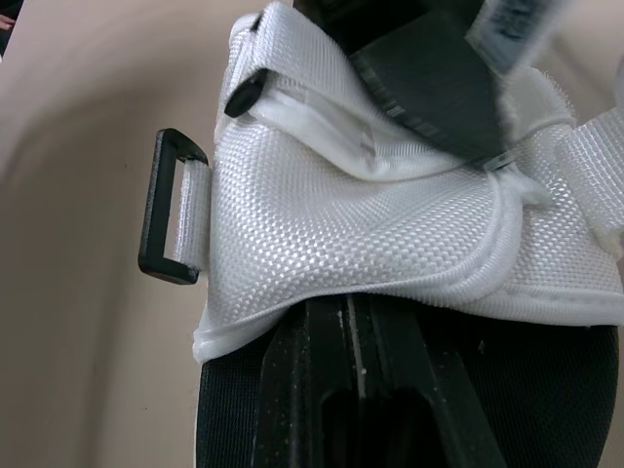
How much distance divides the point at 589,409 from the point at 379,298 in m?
0.055

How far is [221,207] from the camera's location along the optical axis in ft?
0.265

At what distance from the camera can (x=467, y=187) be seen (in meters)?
0.077

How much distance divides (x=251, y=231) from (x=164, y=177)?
1.10 inches

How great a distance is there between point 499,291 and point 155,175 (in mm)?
75

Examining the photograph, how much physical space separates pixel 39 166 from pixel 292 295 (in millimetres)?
208

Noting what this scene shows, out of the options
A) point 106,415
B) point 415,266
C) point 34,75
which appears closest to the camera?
point 415,266

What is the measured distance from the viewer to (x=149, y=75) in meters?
0.247

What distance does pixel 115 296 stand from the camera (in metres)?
0.147

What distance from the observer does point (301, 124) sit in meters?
0.078

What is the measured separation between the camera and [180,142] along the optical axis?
0.288 feet

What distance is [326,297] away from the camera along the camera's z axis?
63mm

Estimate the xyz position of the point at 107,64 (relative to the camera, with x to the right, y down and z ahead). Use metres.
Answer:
(-0.146, -0.121, 0.266)

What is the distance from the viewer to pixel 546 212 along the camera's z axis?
0.077 m

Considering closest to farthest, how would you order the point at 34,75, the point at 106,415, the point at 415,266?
1. the point at 415,266
2. the point at 106,415
3. the point at 34,75

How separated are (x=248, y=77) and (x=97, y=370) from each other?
0.113 meters

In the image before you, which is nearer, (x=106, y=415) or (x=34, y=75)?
(x=106, y=415)

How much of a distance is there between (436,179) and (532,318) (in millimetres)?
33

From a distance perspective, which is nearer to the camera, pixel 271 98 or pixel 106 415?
pixel 271 98

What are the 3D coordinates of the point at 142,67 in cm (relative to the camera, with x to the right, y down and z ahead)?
(-11.6, -11.3, 25.5)

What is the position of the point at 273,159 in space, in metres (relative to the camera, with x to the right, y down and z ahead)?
(-0.008, -0.016, 0.078)

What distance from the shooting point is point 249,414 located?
7.7 centimetres

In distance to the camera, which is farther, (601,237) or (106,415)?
(106,415)
